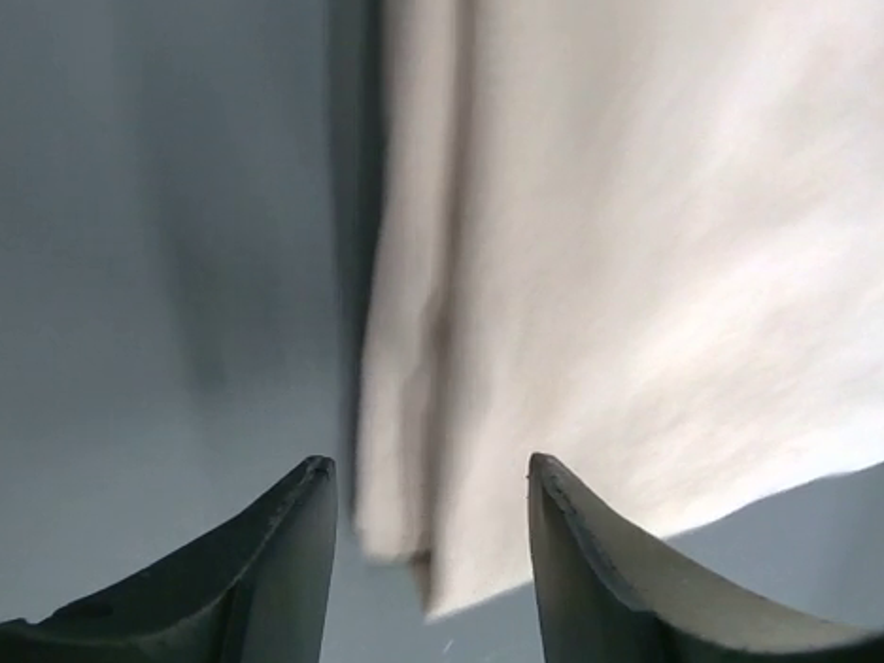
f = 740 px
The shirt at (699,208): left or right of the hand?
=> right
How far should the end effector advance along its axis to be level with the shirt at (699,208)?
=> 0.062 m
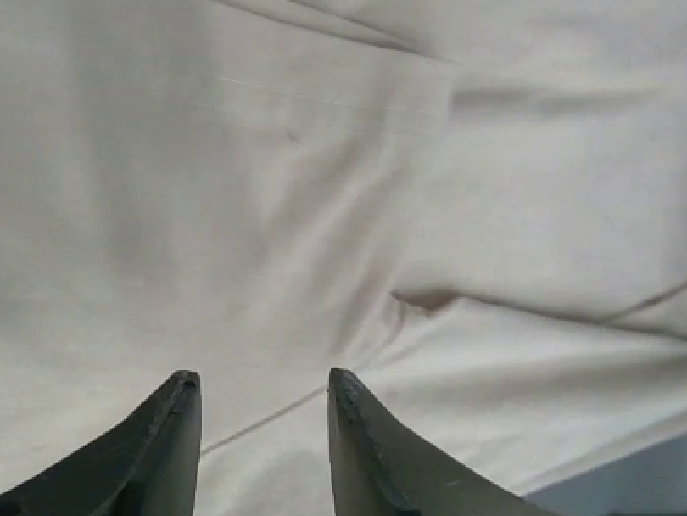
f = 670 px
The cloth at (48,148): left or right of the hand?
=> left
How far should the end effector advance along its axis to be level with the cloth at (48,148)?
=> 0.044 m
